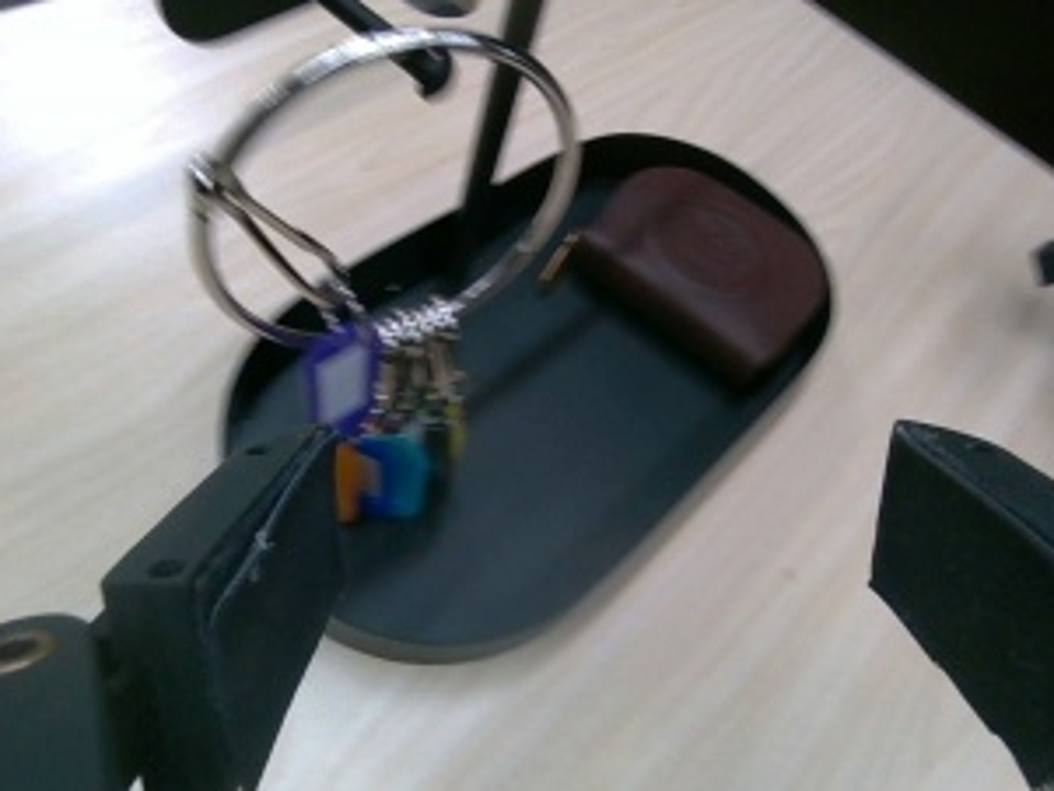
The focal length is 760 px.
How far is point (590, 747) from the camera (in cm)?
25.4
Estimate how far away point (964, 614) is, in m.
0.082
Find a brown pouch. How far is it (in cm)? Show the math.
Position in the image: (688, 253)
Edges: (615, 198), (801, 335)
Apparent size = √((801 - 615)² + (335 - 198)²) = 231 px
True size ≈ 10.5 cm
Distance from the camera = focal length × true size / apparent size = 760 × 10.5 / 231 = 34.5 cm
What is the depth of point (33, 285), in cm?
29.5
